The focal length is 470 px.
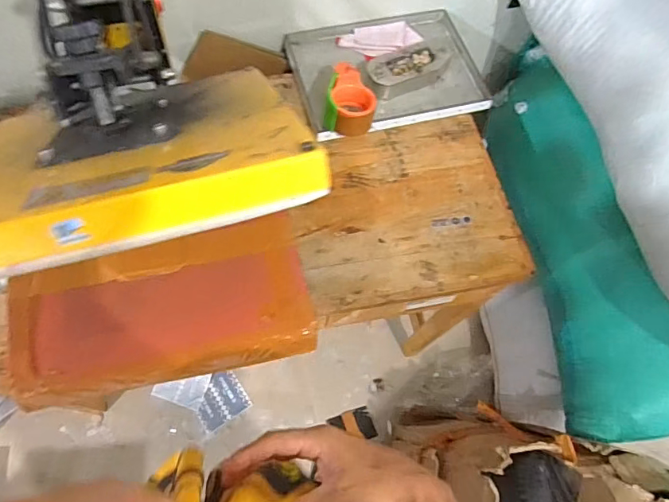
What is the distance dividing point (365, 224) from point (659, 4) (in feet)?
1.933

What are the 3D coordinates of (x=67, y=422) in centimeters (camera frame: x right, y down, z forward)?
(-76.9, 49.3, 131.3)

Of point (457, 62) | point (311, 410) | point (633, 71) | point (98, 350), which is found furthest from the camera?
point (311, 410)

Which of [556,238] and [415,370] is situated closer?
[556,238]

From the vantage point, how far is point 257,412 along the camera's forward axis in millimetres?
1399

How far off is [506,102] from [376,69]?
0.476 m

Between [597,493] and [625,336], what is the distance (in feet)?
1.466

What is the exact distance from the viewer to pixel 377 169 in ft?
2.871

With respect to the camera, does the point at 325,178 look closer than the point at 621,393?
Yes

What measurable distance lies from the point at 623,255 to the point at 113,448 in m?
1.364

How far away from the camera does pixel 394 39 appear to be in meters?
0.994

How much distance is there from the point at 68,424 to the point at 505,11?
1567 mm

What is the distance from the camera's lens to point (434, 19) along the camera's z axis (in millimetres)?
1037

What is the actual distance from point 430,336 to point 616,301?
437 millimetres

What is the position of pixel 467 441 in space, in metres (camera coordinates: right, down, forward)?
(0.286, 0.416, 1.081)

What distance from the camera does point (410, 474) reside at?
0.390 meters

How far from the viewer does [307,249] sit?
0.789m

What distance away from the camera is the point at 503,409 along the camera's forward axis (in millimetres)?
1370

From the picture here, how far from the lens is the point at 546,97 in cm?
113.0

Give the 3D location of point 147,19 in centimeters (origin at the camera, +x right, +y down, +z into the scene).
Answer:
(-26.3, -32.5, 63.8)

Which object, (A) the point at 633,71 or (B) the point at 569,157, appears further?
(B) the point at 569,157

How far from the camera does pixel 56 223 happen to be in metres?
0.347

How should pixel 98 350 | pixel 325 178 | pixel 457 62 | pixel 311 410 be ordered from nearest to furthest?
pixel 325 178 → pixel 98 350 → pixel 457 62 → pixel 311 410
